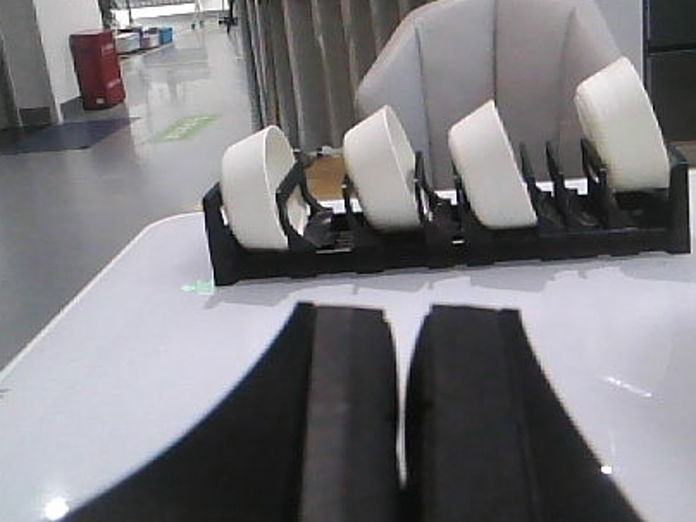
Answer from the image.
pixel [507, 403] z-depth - 103mm.
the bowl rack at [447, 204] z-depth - 791mm.
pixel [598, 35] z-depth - 1390mm.
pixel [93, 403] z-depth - 577mm.
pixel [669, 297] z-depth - 611mm.
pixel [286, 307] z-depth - 684mm.
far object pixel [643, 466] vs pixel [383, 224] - Pixel [383, 224].
